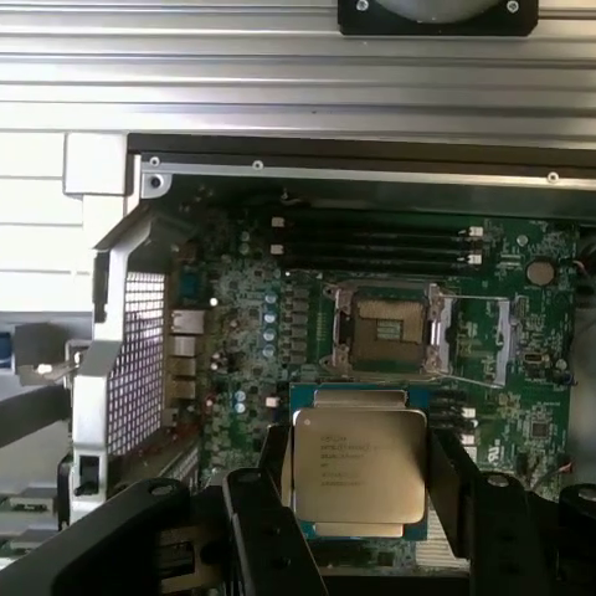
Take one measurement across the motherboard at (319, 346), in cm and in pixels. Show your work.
Physical size ≈ 30.2 cm
Opposite edges: (171, 339), (567, 358)
Size in the image = √((567 − 171)² + (358 − 339)²) = 396 px
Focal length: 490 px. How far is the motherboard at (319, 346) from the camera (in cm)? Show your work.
Depth = focal length × physical size ÷ size in the image = 490 × 30.2 ÷ 396 = 37.4 cm
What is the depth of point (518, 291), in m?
0.38
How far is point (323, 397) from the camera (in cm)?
14.8
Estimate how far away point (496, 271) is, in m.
0.38
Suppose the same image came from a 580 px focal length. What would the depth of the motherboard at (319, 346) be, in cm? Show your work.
Depth = focal length × physical size ÷ size in the image = 580 × 30.2 ÷ 396 = 44.2 cm
